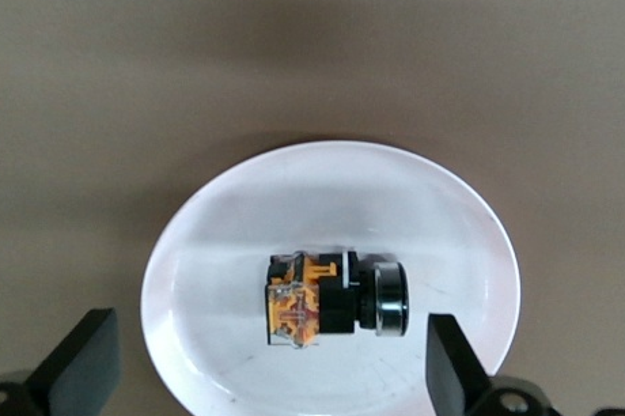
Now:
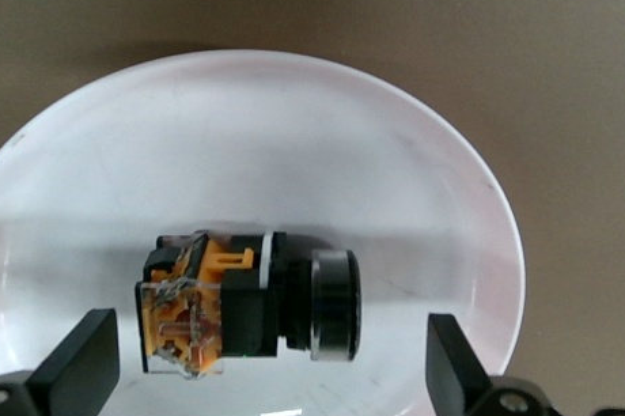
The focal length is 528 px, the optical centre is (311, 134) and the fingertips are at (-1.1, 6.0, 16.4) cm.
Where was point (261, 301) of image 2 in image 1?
[343, 296]
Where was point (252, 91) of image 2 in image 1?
[332, 161]
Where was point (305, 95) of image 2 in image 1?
[367, 163]
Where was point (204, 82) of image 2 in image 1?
[301, 157]
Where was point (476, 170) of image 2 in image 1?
[482, 209]
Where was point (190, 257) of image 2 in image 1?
[295, 269]
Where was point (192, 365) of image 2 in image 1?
[298, 339]
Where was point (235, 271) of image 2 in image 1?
[326, 277]
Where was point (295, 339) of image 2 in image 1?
[366, 321]
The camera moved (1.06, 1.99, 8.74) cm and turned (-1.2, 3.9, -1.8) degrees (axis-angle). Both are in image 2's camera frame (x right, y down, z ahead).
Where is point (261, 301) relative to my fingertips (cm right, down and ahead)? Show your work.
Same point in image 1: (343, 296)
Lens distortion: small
Corrected for the turn = (343, 296) rotated by (1.2, -3.9, 1.8) degrees = (302, 284)
Disparity in x = 302 − 261 = 41 px
Pixels from centre = 302 − 311 = -9 px
Depth = (focal length × move right − pixels from centre × move ahead) ÷ disparity = (528 × 1.06 − (-9) × 8.74) ÷ 41 = (559.68 − (-78.66)) ÷ 41 = 638.34 ÷ 41 = 15.6 cm
Right of the camera = (x − centre x) × depth ÷ focal length = (261 − 311) × 15.6 ÷ 528 = -1.5 cm
Down from the camera = (y − centre y) × depth ÷ focal length = (301 − 134) × 15.6 ÷ 528 = 4.9 cm
From the fingertips = (right, down, depth) − fingertips = (-1.5, 4.9, 15.6) − (-1.1, 6.0, 16.4) = (-0.4, -1.1, -0.8) cm
Between the fingers? maybe
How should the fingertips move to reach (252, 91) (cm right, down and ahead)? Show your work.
Same point in image 1: (332, 161)
Lens distortion: small
Corrected for the turn = (332, 161) rotated by (1.2, -3.9, 1.8) degrees = (295, 150)
Disparity in y = 150 − 91 = 59 px
Pixels from centre = 150 − 134 = 16 px
Depth = (focal length × move down − pixels from centre × move ahead) ÷ disparity = (528 × 1.99 − 16 × 8.74) ÷ 59 = (1050.72 − 139.84) ÷ 59 = 910.88 ÷ 59 = 15.4 cm
Right of the camera = (x − centre x) × depth ÷ focal length = (252 − 311) × 15.4 ÷ 528 = -1.7 cm
Down from the camera = (y − centre y) × depth ÷ focal length = (91 − 134) × 15.4 ÷ 528 = -1.3 cm
From the fingertips = (right, down, depth) − fingertips = (-1.7, -1.3, 15.4) − (-1.1, 6.0, 16.4) = (-0.6, -7.3, -1.0) cm
Between the fingers? no
